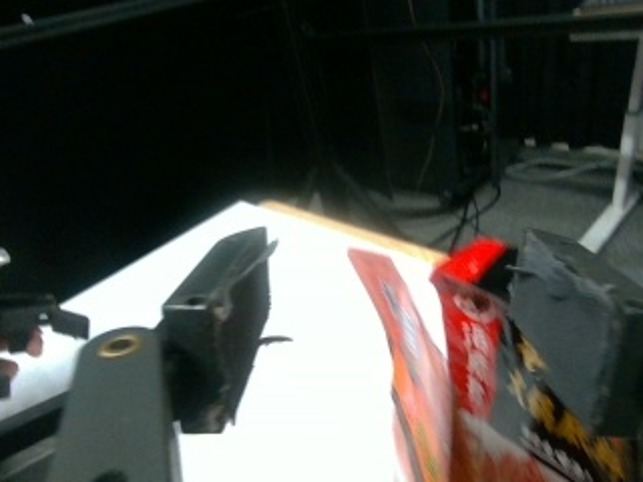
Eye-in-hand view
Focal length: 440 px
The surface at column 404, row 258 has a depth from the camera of 0.59 metres.
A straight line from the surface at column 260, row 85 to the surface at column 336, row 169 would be 0.44 metres long.
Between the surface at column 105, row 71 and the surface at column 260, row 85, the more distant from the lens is the surface at column 260, row 85.
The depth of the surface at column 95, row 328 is 0.61 metres.
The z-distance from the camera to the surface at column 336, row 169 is 1.79 metres.
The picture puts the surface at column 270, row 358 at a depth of 0.49 metres.
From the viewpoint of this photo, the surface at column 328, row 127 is 1.73 metres away.
